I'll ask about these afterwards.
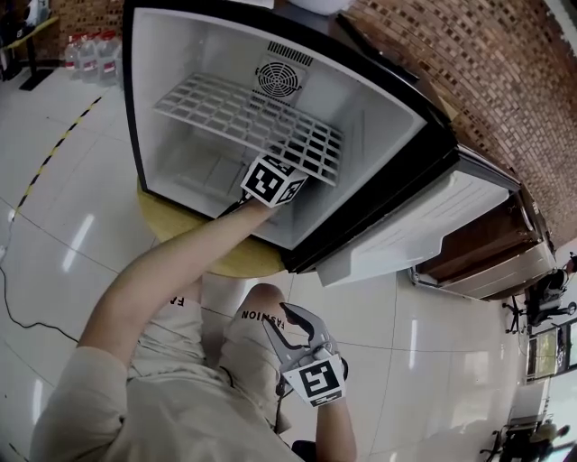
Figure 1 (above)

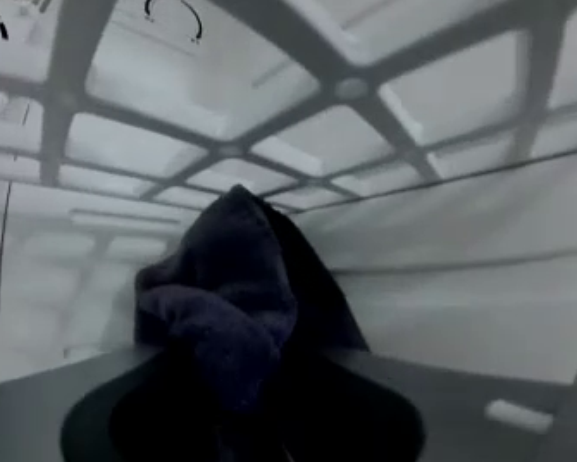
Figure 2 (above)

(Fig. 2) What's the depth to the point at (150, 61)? 10.6 centimetres.
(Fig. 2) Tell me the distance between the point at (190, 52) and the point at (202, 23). Roughly 3.1 centimetres.
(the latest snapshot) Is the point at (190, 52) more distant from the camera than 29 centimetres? no
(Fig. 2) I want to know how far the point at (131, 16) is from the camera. Roughly 9.7 centimetres.
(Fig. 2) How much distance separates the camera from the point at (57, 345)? Roughly 7.3 centimetres.
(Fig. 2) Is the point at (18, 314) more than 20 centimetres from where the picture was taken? no
